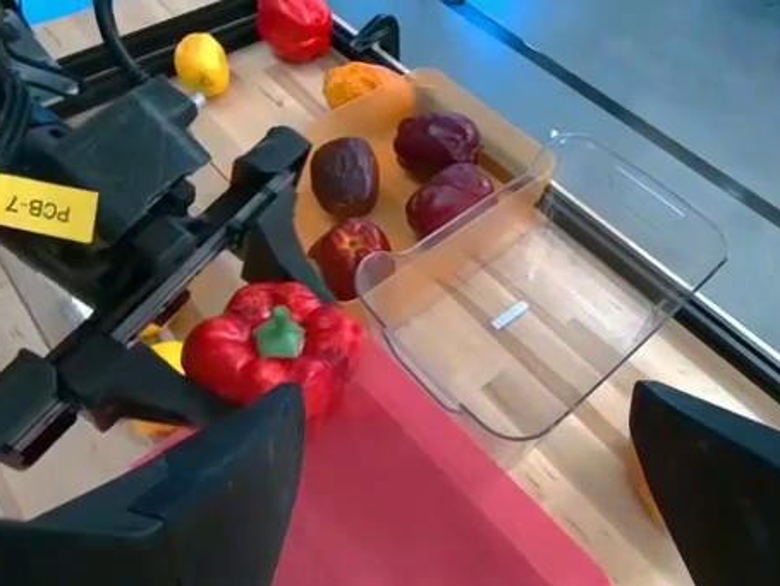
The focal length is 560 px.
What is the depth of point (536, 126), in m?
1.989
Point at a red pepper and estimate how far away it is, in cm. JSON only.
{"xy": [284, 337], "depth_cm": 23.2}
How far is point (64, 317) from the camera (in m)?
0.469
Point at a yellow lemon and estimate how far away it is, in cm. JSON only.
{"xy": [200, 52], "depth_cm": 59.6}
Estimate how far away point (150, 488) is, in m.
0.065
